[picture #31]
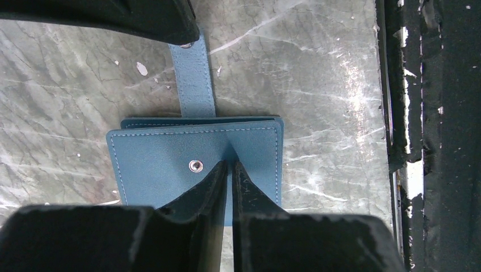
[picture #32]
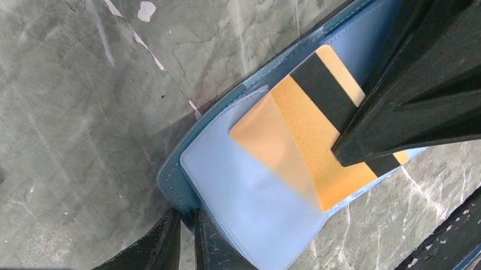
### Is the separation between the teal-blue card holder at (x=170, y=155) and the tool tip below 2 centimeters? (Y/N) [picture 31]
N

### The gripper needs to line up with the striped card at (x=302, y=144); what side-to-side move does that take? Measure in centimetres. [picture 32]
5.4 to the right

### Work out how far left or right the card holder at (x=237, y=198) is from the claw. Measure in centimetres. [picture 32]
2.3 to the right

